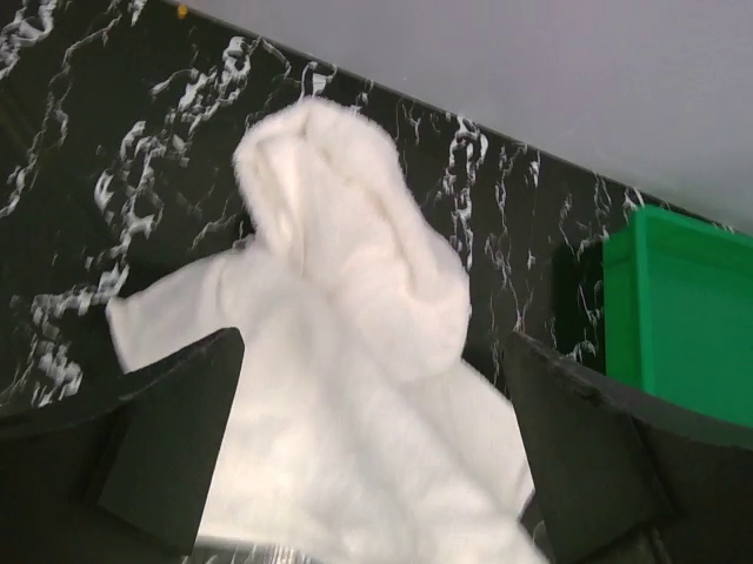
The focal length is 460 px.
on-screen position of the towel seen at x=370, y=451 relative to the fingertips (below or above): below
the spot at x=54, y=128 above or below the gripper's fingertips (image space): above
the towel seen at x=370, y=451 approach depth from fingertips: 1.0 in
